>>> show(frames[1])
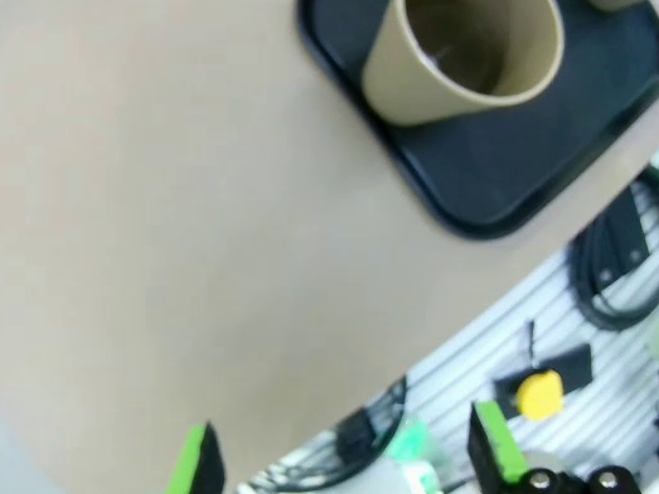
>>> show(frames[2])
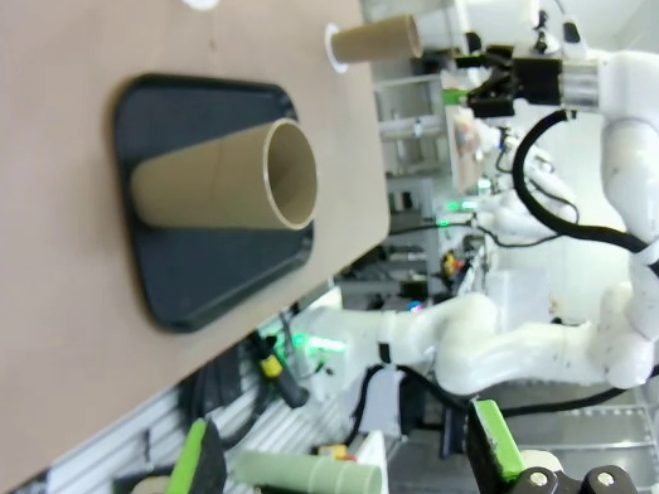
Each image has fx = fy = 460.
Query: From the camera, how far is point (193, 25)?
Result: 47.2 centimeters.
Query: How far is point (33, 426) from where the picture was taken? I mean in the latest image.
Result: The camera is 28.7 centimeters from point (33, 426).
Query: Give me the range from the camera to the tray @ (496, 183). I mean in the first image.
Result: The depth is 35.6 centimeters.
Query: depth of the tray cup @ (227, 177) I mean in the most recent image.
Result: Around 33.1 centimeters.
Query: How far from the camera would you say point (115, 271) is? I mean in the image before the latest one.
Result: Estimated at 33.6 centimeters.
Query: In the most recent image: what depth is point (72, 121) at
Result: 33.6 centimeters.
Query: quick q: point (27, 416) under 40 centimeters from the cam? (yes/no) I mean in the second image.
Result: Yes.
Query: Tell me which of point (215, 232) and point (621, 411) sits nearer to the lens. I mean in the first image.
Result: Point (215, 232) sits closer.
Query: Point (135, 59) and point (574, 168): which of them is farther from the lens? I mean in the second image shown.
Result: Point (574, 168), by depth.
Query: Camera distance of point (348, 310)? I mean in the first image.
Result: 35.8 centimeters or so.
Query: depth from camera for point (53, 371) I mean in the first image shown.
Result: The depth is 34.0 centimeters.
